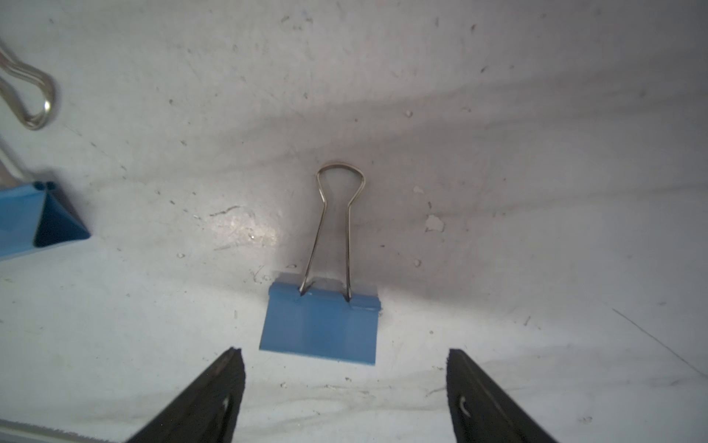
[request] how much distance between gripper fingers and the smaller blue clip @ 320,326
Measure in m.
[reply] about 0.020 m
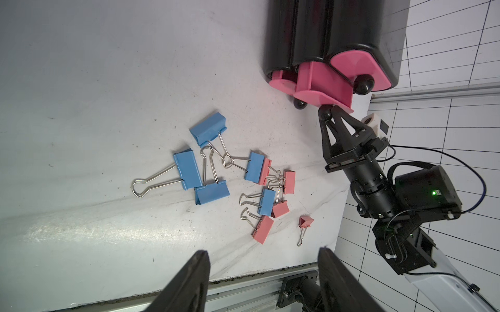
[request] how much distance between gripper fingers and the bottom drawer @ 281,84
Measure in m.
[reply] about 0.293 m
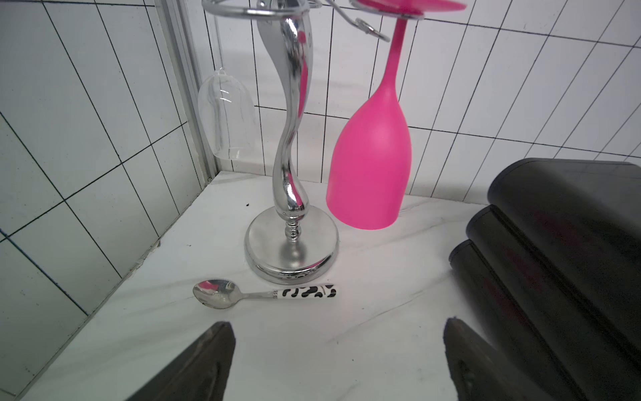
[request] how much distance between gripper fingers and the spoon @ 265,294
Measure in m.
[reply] about 0.227 m
